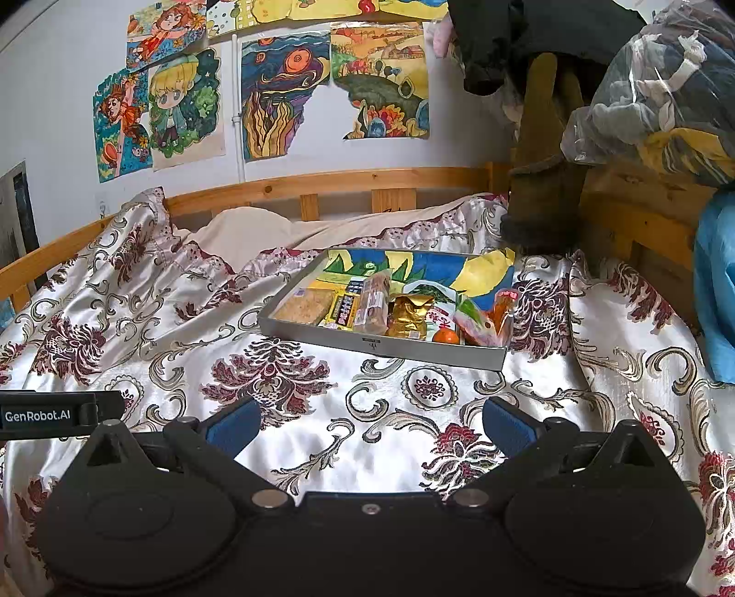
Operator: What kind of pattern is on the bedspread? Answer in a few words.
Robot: Dark red flowers and scrolls
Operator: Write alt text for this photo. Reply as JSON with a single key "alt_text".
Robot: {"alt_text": "A grey-rimmed box of packaged items sits on a floral bedspread, with colourful drawings on the wall behind and a black gripper in the foreground."}
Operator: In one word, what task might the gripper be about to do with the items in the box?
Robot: Picking
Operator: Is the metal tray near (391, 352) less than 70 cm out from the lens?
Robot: Yes.
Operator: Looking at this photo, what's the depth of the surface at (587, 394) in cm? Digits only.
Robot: 30.0
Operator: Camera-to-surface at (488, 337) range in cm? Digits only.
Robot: 38.8
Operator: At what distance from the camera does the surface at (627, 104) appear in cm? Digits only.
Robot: 24.6
